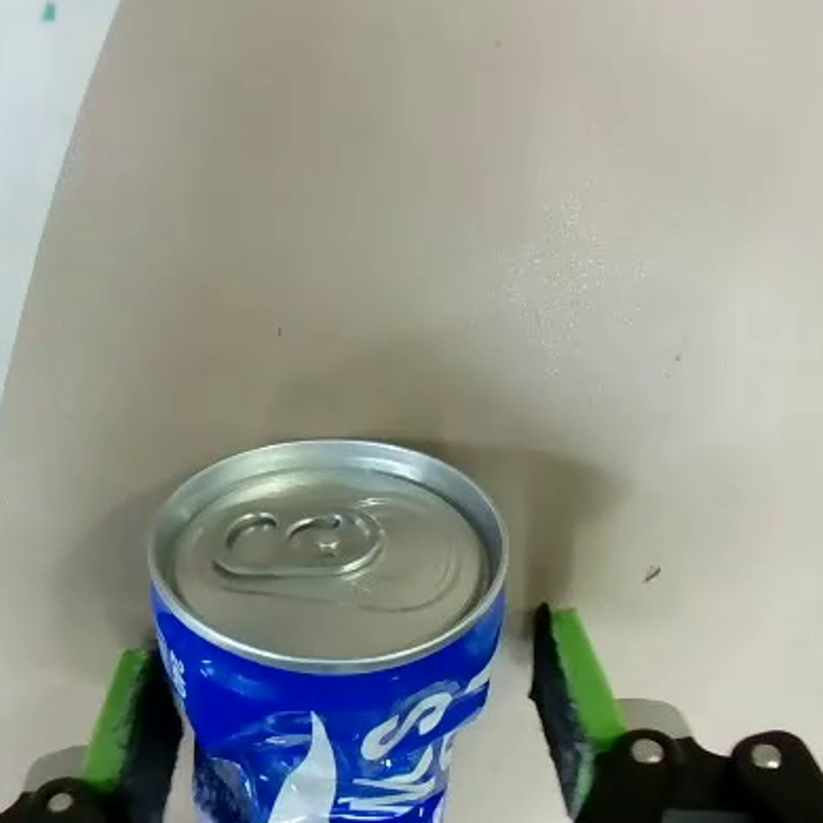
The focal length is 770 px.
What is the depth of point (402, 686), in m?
0.098
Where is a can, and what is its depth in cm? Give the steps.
Pixel: (330, 572)
Edges: (174, 690), (490, 669)
Size in pixels = √((490 - 174)² + (690 - 669)²) = 317 px
Actual size ≈ 4.6 cm
Distance = focal length · actual size / size in pixels = 770 · 4.6 / 317 = 11.2 cm
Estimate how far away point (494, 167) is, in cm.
11.1
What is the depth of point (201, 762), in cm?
11.7
